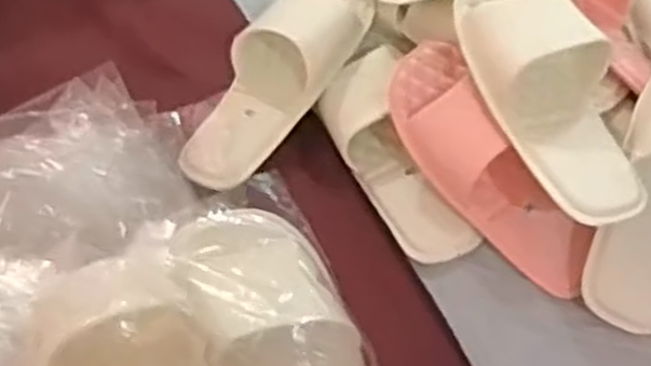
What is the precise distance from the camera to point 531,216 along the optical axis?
647mm

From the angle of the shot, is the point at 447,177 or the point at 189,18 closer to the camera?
the point at 447,177

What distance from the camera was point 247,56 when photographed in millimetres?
740

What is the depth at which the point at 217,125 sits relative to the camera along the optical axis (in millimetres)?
717

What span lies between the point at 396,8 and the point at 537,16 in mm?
144

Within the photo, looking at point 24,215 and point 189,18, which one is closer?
point 24,215

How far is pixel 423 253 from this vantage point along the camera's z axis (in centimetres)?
65.2

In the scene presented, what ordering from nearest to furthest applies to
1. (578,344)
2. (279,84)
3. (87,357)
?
(87,357) → (578,344) → (279,84)

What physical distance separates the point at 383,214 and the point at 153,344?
0.239 m

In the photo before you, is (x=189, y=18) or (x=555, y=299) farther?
(x=189, y=18)

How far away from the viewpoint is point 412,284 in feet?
2.104

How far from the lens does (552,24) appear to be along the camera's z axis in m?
0.623

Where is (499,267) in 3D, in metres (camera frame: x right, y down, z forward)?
(0.137, 0.066, 0.641)

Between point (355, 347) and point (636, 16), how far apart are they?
39.1cm

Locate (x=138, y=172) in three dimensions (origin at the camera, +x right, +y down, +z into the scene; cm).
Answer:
(-15.0, -0.8, 67.0)

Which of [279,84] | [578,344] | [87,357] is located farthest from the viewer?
[279,84]

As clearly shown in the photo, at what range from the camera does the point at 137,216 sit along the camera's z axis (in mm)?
670

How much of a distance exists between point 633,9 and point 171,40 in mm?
416

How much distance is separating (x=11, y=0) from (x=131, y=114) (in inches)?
8.03

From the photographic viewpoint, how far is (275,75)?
749mm

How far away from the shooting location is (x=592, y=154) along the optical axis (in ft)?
2.013

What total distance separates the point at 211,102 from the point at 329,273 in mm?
201

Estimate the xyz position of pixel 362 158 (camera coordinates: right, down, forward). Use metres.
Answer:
(0.031, -0.020, 0.697)
